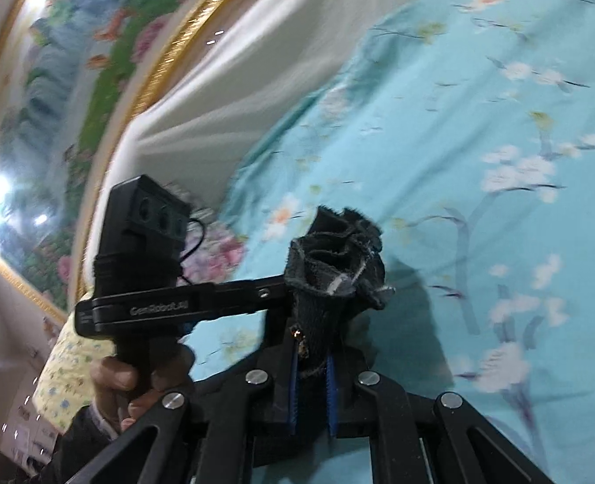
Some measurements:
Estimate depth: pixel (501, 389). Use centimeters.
7.7

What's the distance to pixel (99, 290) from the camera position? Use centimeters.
12.7

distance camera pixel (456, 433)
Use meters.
0.045

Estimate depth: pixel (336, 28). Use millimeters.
431

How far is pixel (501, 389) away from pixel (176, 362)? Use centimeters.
17.7

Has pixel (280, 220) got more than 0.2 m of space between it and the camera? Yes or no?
Yes.

